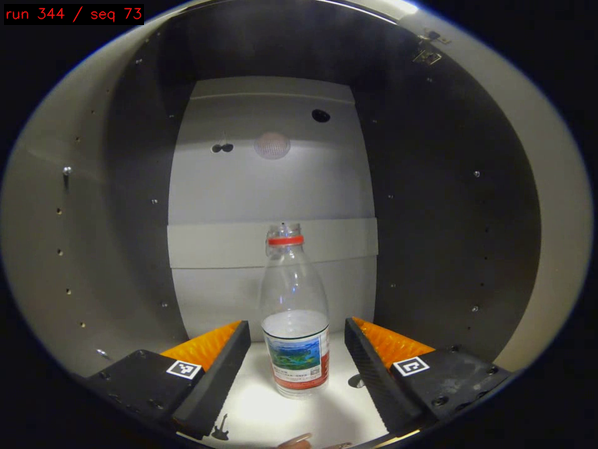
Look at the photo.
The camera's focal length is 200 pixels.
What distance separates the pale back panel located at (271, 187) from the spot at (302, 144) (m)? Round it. 0.11 meters
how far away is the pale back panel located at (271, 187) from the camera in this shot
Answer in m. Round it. 0.31 meters
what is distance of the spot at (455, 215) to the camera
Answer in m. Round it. 0.17 meters
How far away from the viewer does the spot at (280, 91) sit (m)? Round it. 0.33 meters
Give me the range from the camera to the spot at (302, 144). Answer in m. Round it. 0.33 meters
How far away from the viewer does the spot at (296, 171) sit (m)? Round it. 0.32 meters
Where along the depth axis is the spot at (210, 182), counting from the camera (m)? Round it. 0.30 meters
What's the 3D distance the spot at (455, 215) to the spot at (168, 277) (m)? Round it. 0.41 meters
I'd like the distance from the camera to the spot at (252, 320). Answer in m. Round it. 0.28 meters
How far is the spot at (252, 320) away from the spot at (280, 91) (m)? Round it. 0.50 meters
